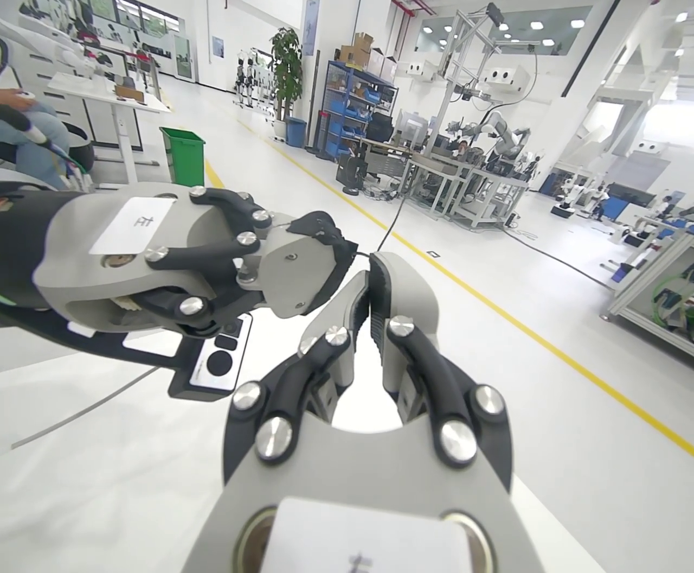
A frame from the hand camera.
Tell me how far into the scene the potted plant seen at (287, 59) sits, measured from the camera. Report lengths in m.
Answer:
approx. 4.42 m
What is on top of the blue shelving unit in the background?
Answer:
Cardboard boxes
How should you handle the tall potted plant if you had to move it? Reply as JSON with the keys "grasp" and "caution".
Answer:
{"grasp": "hold the pot rather than the stem or leaves", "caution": "keep it upright and move slowly so it does not tip over"}
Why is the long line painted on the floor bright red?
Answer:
The long line on the floor is actually yellow, not red.
